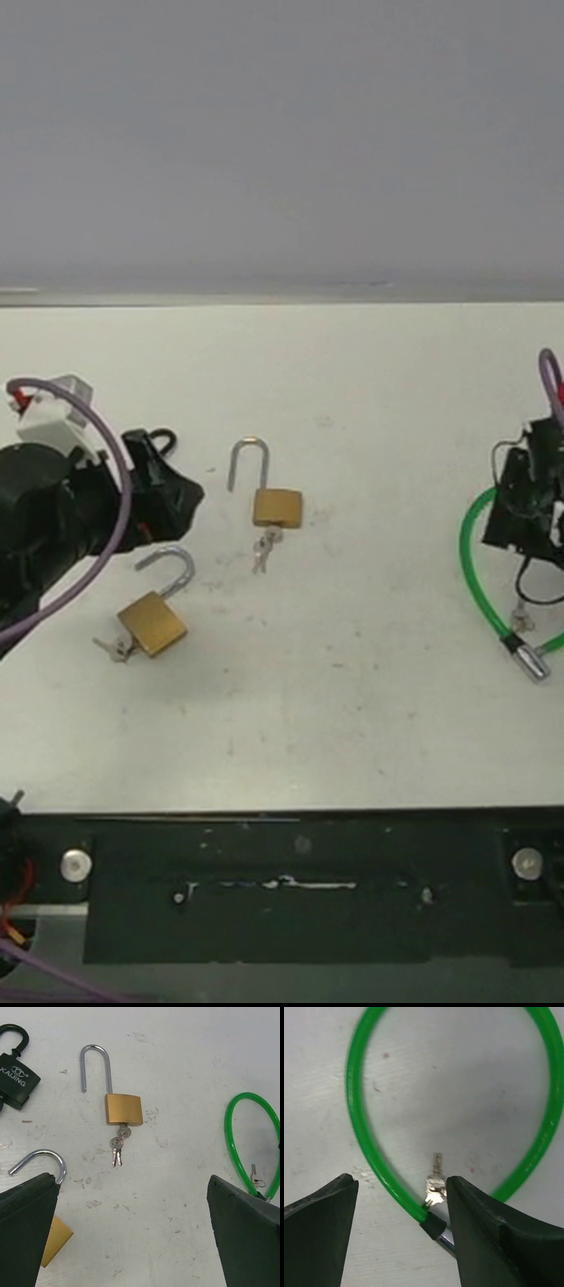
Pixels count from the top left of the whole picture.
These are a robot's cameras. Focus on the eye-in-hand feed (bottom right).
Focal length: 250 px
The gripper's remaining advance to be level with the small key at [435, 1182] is 49 millimetres.
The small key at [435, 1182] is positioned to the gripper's right.
